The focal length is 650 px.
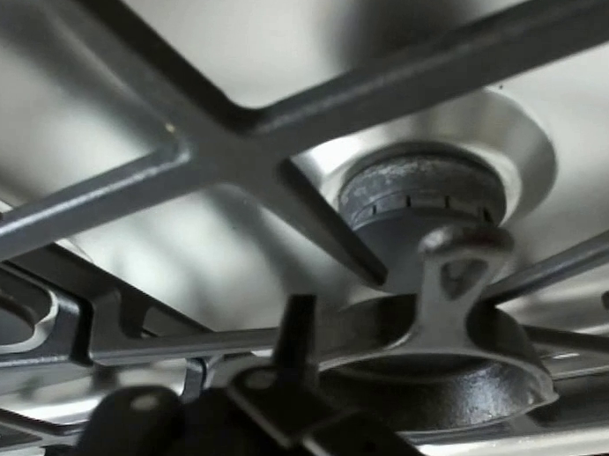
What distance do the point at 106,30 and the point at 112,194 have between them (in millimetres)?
53

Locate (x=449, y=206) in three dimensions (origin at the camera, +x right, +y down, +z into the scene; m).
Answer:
(0.052, -0.008, 0.226)

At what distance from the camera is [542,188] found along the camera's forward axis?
256mm

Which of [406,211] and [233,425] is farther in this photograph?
[406,211]

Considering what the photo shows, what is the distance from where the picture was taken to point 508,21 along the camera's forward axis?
0.120m

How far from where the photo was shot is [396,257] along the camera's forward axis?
22.8 centimetres

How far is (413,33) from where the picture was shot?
0.205 meters

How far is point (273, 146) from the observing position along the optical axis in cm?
14.8

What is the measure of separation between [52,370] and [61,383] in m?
0.106

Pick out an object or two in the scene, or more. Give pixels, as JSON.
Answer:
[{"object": "small black pan", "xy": [473, 398]}]

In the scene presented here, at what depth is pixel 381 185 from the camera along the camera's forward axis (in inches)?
9.29

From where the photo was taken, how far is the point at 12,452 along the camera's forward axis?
402 millimetres

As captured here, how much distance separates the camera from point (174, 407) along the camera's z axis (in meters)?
0.112

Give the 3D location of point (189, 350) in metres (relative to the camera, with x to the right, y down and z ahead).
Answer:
(-0.044, 0.047, 0.251)

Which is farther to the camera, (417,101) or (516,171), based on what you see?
(516,171)

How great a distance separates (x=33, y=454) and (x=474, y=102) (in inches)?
14.28

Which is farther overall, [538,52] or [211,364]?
[211,364]

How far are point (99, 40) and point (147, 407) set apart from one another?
68 mm
